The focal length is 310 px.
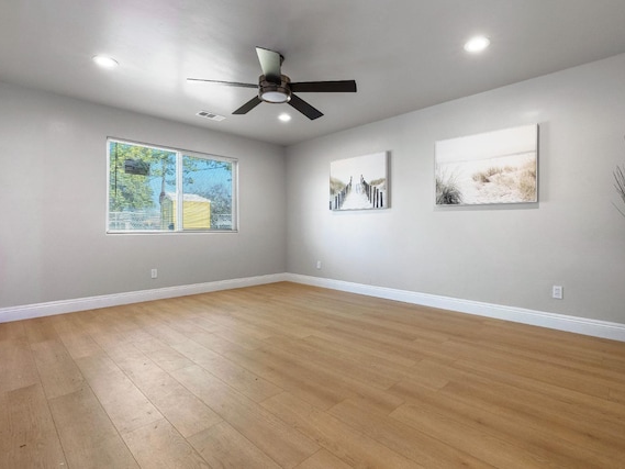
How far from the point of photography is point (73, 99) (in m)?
3.89

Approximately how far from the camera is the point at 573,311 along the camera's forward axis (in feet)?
9.85

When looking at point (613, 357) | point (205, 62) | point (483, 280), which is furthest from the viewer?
point (483, 280)

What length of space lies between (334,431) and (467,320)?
248 cm

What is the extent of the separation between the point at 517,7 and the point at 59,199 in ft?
16.2

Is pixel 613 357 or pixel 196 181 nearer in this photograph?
pixel 613 357

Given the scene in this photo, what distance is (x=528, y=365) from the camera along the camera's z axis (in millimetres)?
2295

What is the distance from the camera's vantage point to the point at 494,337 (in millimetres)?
2874

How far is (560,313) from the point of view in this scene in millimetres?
3072

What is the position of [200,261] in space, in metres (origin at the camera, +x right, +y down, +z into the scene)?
(-1.80, 0.44, 5.01)

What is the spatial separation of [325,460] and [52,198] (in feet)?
13.8

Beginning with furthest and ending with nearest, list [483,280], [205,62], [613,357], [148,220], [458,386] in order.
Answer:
[148,220], [483,280], [205,62], [613,357], [458,386]

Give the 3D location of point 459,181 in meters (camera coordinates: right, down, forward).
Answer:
(1.80, -0.64, 3.74)

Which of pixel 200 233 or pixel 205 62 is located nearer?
pixel 205 62

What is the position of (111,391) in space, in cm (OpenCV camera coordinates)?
(-125, 98, 196)

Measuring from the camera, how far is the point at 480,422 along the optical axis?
162cm

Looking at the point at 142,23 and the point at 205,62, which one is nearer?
the point at 142,23

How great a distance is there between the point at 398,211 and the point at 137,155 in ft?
12.5

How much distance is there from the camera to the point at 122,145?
4364 mm

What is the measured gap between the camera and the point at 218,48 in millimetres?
2744

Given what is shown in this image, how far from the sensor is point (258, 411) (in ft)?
5.70

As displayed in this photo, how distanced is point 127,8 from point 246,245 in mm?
3804

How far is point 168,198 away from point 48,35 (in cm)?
247
